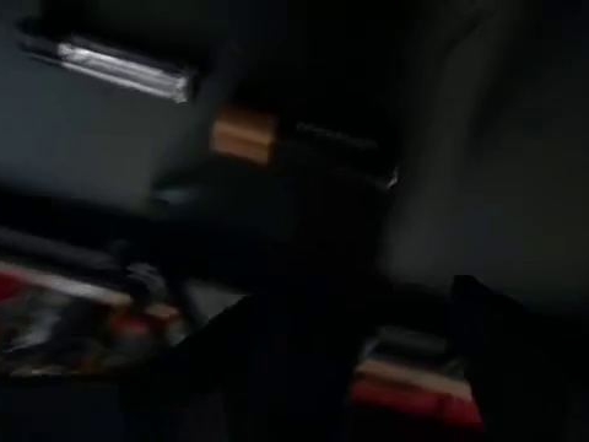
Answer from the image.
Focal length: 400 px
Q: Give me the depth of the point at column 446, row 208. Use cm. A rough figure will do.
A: 12 centimeters
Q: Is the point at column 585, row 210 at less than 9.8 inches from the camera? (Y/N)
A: Y
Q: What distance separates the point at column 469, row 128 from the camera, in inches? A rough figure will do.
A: 4 inches
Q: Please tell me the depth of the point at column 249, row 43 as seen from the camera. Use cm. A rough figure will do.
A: 9 centimeters
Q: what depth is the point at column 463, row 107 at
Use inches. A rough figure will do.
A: 3 inches
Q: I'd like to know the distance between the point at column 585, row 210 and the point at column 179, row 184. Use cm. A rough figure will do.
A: 13 centimeters
